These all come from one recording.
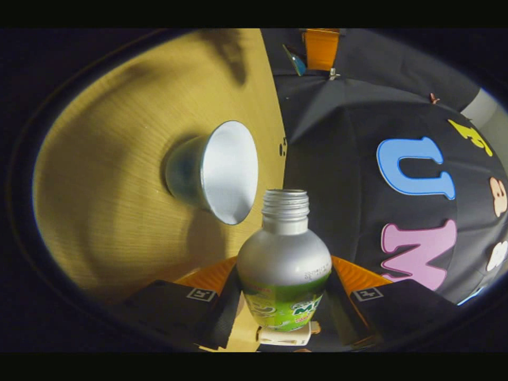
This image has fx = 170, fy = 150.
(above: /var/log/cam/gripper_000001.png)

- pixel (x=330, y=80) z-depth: 45.4 cm.
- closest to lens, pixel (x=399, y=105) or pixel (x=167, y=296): Pixel (x=167, y=296).
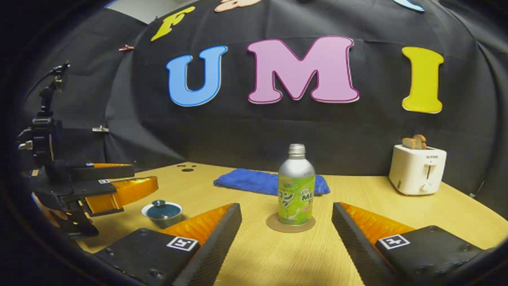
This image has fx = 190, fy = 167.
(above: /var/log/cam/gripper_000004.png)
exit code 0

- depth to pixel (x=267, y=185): 51.9 cm.
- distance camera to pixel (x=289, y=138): 60.4 cm.
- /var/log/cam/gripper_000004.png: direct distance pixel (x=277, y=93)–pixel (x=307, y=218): 43.2 cm.
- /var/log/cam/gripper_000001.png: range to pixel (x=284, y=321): 9.0 cm.
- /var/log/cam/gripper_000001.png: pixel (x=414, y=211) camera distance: 32.9 cm.
